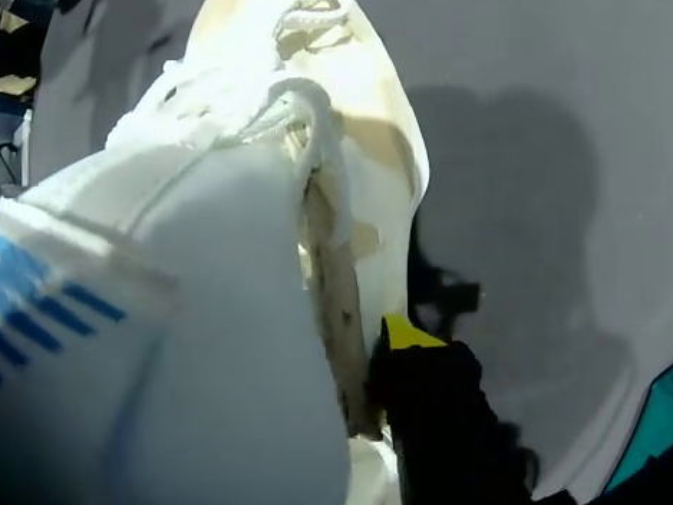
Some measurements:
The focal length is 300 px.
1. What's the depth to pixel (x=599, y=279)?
About 14.4cm
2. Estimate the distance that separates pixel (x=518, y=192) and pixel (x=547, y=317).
About 8.3cm
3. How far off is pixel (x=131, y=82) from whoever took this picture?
About 16.8cm
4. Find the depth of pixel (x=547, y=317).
About 15.4cm
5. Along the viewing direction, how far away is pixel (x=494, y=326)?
About 16.1cm
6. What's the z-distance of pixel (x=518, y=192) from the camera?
About 14.4cm
